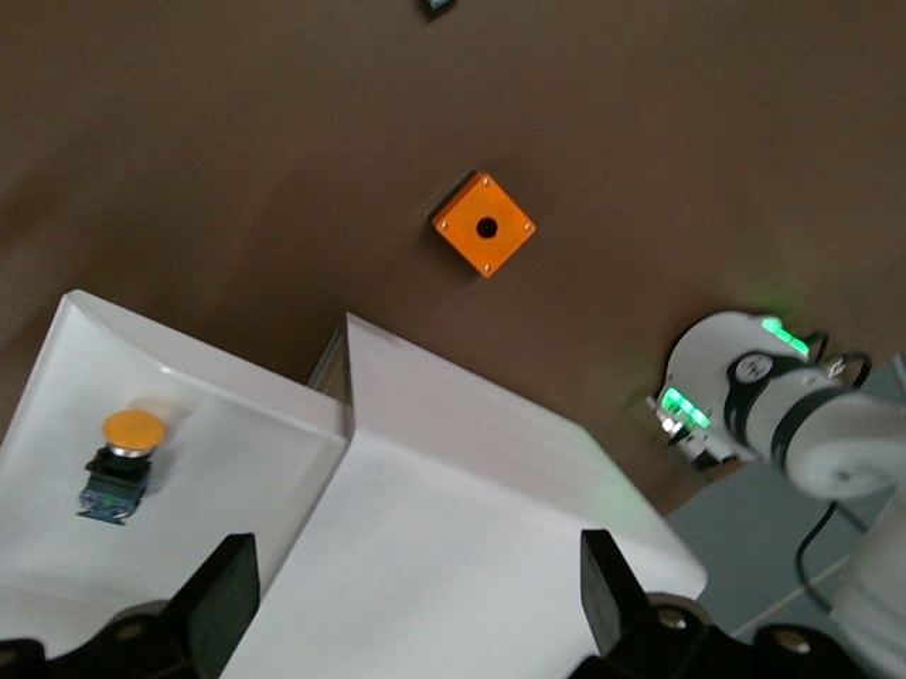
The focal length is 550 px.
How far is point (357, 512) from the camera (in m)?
0.374
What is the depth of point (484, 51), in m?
0.545
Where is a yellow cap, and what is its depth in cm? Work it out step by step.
Location: (133, 430)
Edges: (133, 410), (133, 449)
Size in the image = 449 - 410 = 39 px
Actual size ≈ 2.8 cm
Distance from the camera = focal length · actual size / size in the image = 550 · 2.8 / 39 = 39.5 cm
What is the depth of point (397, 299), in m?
0.630
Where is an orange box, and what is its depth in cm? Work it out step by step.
Location: (479, 222)
Edges: (455, 195), (512, 252)
Size in the image = √((512 - 455)² + (252 - 195)²) = 81 px
Actual size ≈ 8.3 cm
Distance from the camera = focal length · actual size / size in the image = 550 · 8.3 / 81 = 56.4 cm
